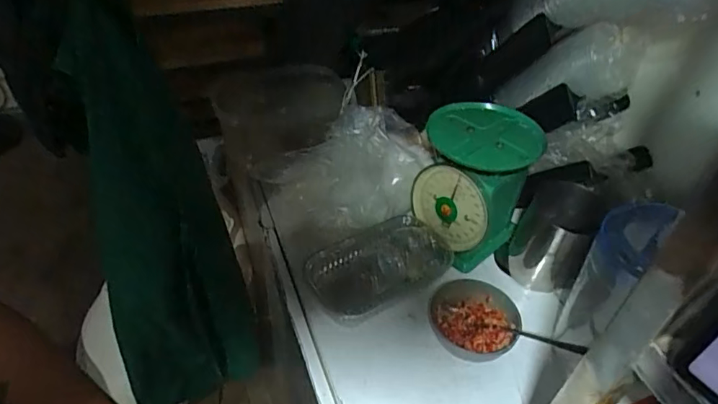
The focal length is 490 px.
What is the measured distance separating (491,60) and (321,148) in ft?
1.200

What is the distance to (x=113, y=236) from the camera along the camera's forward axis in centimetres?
81.9

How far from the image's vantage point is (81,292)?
84.2cm

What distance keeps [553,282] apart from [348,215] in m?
0.327

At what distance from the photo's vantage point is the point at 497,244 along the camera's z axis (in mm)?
810

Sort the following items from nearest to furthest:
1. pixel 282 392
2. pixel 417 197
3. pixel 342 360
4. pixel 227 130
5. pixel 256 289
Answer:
pixel 342 360 < pixel 417 197 < pixel 227 130 < pixel 256 289 < pixel 282 392

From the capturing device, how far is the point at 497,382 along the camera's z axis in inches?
24.66

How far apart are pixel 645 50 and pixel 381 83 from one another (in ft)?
1.373

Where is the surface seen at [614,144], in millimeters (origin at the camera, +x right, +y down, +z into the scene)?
(404, -91, 782)

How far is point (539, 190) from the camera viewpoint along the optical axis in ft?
2.490

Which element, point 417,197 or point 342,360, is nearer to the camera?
point 342,360

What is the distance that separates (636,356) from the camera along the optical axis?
0.339m

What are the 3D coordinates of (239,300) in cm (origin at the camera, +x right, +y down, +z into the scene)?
(-21.6, 17.8, 89.5)

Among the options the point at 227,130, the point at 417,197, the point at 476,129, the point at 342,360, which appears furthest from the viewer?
the point at 227,130

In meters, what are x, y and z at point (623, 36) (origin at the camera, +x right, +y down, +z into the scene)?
(0.348, -0.218, 0.651)

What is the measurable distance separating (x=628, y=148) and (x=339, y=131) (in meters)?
0.464

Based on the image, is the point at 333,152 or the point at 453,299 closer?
the point at 453,299

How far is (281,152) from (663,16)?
1.962ft

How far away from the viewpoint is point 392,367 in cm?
64.2

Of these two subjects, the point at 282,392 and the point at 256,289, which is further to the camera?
the point at 282,392

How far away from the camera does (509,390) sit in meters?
0.620

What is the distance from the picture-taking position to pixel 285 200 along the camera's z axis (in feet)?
2.806

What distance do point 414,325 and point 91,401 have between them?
1.301ft
